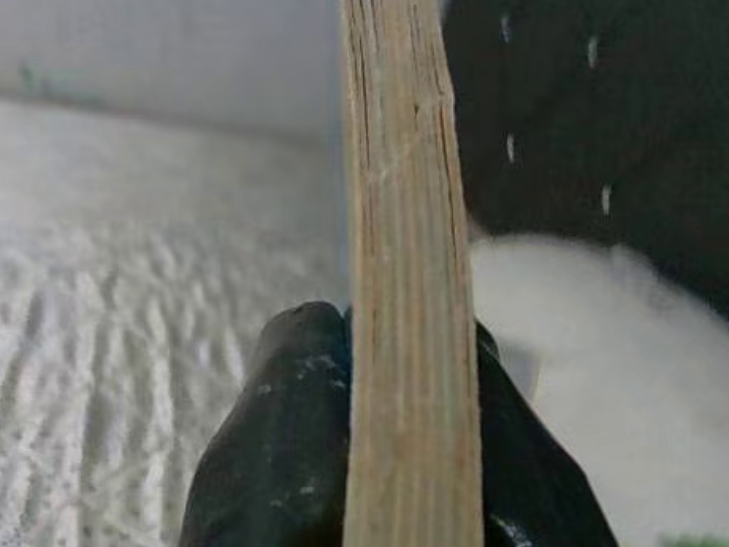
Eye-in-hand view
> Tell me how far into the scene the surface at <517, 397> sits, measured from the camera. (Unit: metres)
Approximately 0.074 m
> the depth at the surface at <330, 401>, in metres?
Approximately 0.069 m
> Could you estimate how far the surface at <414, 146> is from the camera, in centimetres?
Approximately 7.6 cm
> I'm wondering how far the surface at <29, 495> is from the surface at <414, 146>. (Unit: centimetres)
Approximately 47.3 cm
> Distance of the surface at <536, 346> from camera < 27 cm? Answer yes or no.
No
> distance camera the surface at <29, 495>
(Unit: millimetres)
Approximately 440 mm
